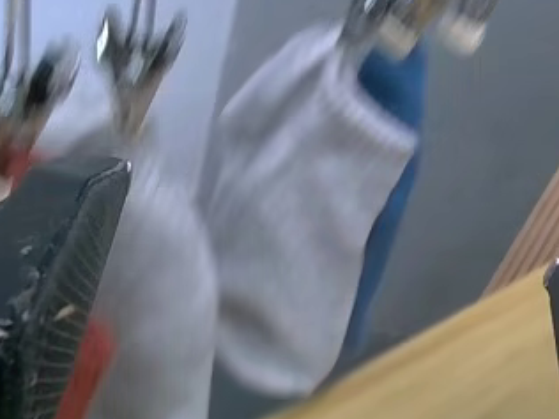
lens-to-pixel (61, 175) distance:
8.6 centimetres
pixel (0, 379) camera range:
6.4 centimetres
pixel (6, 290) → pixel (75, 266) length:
1.1 centimetres
